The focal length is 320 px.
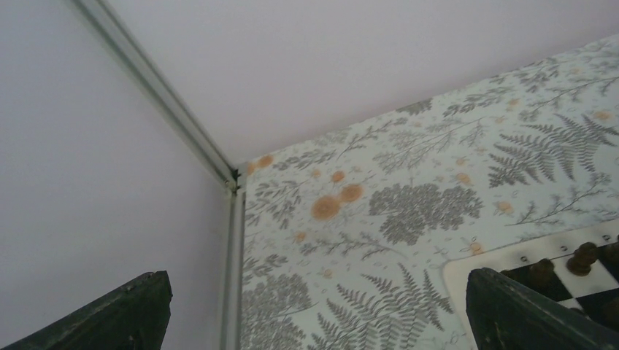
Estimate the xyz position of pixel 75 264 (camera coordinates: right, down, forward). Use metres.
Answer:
(-0.193, 0.074, 0.257)

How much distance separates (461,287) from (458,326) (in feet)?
0.12

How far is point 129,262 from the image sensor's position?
1.025 feet

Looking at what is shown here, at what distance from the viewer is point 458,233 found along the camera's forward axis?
0.34 metres

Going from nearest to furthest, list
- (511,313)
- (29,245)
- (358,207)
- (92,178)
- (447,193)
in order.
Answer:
(511,313) → (29,245) → (92,178) → (447,193) → (358,207)

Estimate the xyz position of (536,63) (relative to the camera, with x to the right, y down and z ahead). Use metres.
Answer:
(0.342, -0.167, 0.473)

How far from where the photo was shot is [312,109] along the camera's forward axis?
513 mm

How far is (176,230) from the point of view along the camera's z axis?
1.318 feet

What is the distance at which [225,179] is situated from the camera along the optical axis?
0.57 m

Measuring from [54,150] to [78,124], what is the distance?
0.148 ft

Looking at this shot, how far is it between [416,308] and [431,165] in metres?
0.19

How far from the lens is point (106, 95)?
0.36 m

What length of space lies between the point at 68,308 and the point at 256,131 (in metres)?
0.35

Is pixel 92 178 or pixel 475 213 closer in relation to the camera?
pixel 92 178

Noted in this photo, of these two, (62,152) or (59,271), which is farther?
(62,152)

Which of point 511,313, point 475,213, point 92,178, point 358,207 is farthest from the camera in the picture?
point 358,207

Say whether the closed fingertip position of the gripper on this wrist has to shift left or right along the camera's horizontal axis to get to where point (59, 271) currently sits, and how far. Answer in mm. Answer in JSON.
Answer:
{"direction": "left", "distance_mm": 196}

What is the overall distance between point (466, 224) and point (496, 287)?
0.980ft

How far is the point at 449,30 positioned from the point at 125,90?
17.43 inches

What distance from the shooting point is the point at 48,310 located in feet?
0.74

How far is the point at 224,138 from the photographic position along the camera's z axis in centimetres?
53.5

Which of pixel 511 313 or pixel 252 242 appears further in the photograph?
pixel 252 242

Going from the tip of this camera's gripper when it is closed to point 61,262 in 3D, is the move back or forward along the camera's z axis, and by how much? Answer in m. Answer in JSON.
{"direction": "forward", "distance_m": 0.151}

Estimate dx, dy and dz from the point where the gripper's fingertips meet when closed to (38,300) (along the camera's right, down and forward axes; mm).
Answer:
(-195, 56, 127)

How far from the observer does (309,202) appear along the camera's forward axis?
17.55 inches

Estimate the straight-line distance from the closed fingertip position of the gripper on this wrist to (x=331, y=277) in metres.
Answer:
0.28

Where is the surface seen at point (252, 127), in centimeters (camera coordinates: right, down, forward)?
(-9.7, -7.8, 52.6)
